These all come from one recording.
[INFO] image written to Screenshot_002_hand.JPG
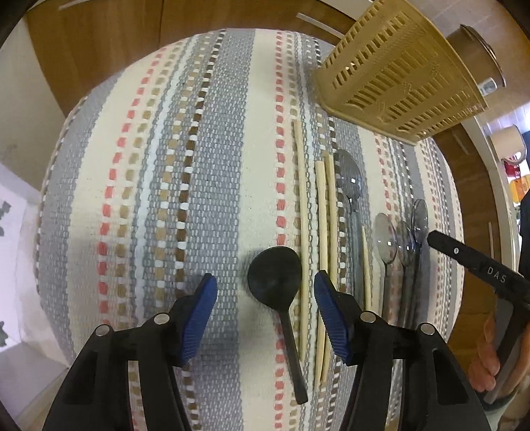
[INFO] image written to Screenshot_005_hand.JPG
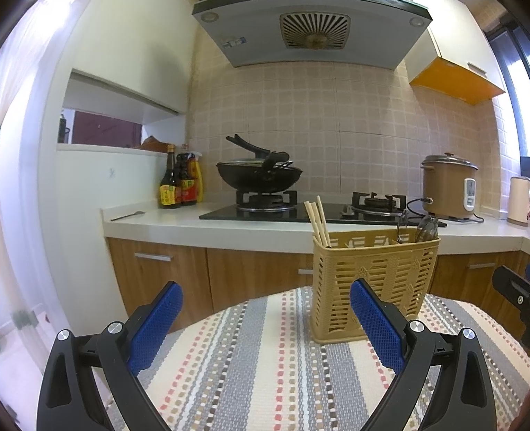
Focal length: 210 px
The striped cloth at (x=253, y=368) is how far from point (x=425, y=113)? 1.32m
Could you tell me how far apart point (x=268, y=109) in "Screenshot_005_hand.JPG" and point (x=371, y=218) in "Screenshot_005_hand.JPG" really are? 0.76m
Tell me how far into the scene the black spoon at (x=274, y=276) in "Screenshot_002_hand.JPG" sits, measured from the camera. 0.13m
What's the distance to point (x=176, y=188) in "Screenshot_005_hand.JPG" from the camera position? 0.83m
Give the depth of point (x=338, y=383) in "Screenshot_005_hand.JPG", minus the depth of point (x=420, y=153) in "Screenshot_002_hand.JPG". -0.08m
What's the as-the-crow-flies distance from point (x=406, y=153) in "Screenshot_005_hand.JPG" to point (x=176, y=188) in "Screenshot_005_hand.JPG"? 1.11m
